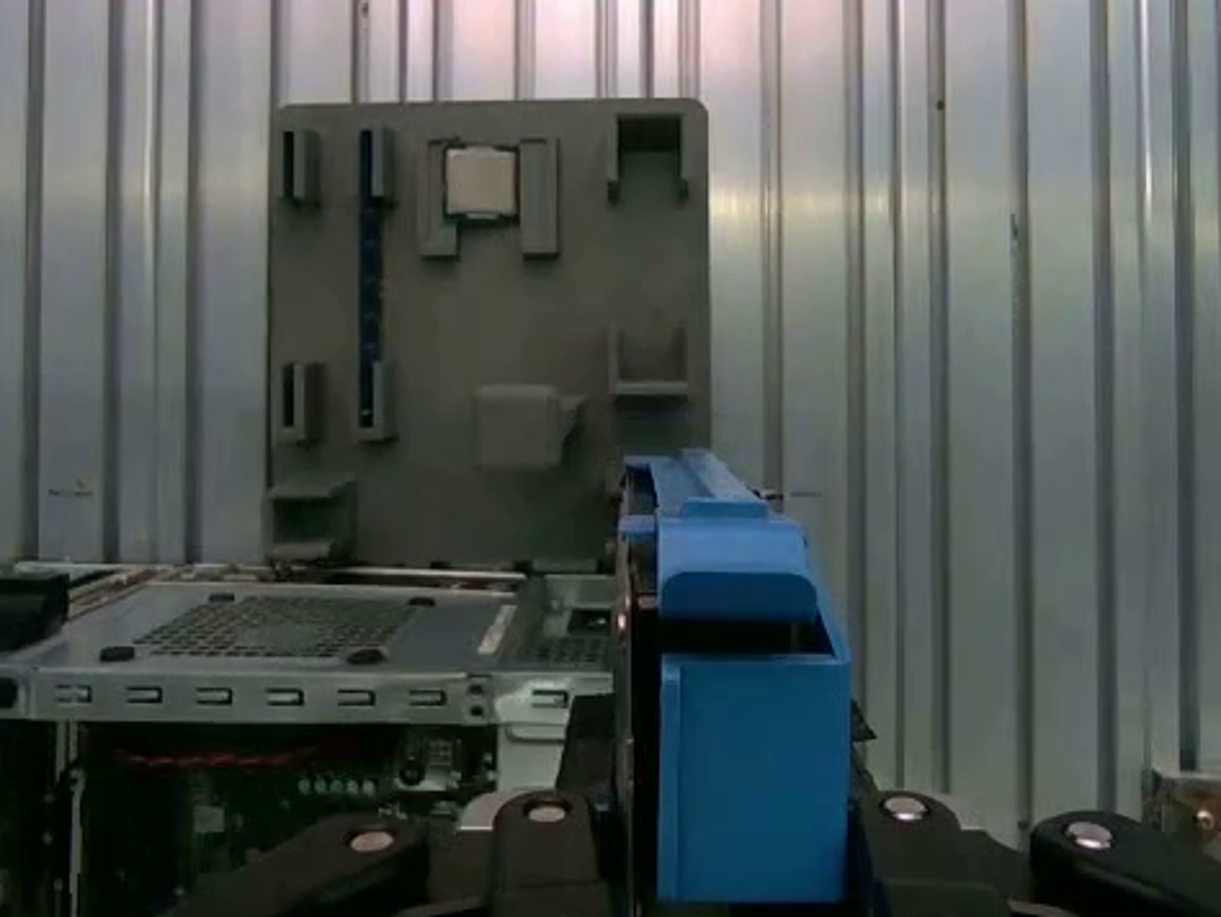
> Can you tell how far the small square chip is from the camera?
~47.8 cm
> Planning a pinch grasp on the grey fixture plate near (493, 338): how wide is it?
~20.9 cm
